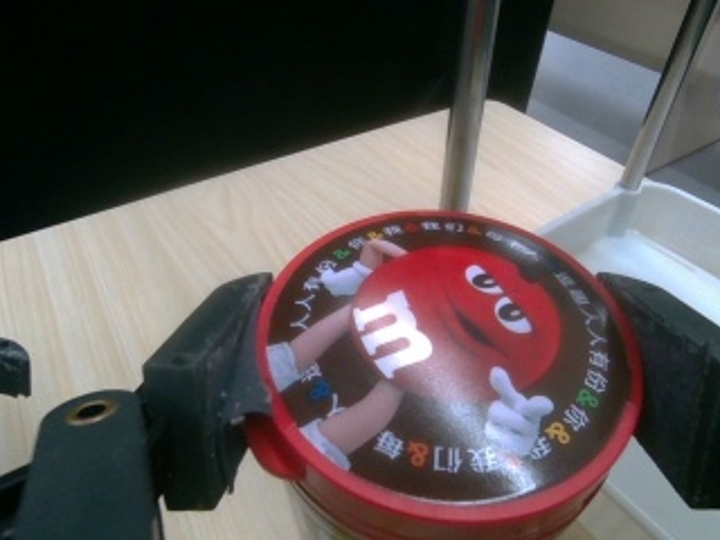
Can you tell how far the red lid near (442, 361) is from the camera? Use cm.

About 7.7 cm

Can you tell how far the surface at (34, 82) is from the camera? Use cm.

About 67.8 cm

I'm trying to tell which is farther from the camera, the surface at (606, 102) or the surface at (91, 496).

The surface at (606, 102)

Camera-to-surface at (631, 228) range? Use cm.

About 31.9 cm

